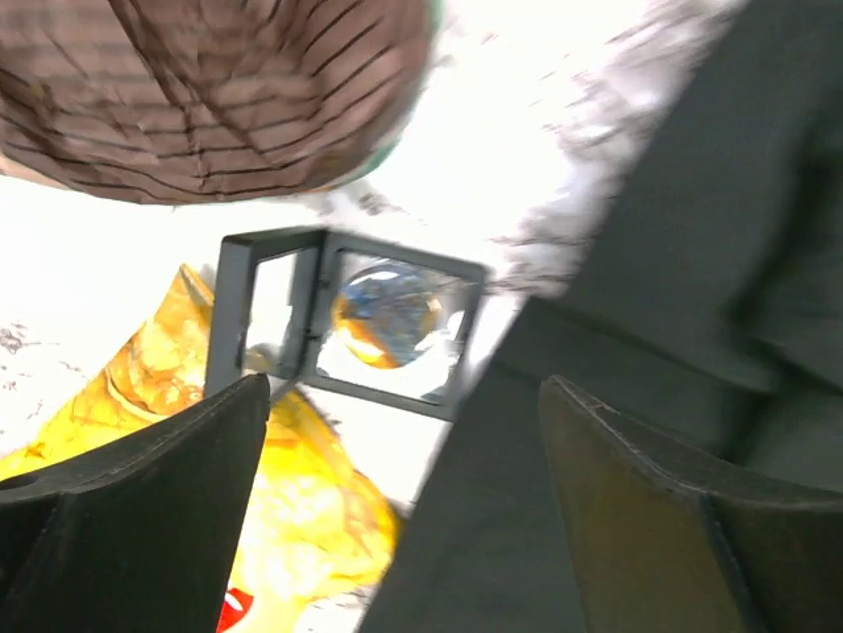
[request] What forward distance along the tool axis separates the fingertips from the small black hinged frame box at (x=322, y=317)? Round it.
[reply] About 6 centimeters along the axis.
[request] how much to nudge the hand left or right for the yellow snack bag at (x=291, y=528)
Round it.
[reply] 5 centimeters left to line up with the yellow snack bag at (x=291, y=528).
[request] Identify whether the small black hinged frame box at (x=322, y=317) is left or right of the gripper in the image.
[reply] Left for the small black hinged frame box at (x=322, y=317).
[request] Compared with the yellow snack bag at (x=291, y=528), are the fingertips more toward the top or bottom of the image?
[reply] The fingertips are nearer the top of the image than the yellow snack bag at (x=291, y=528).
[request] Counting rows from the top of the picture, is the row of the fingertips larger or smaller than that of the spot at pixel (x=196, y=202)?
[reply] The row number is larger for the fingertips.
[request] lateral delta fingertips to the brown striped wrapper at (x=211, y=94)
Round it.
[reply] My estimate is 3 centimeters left.
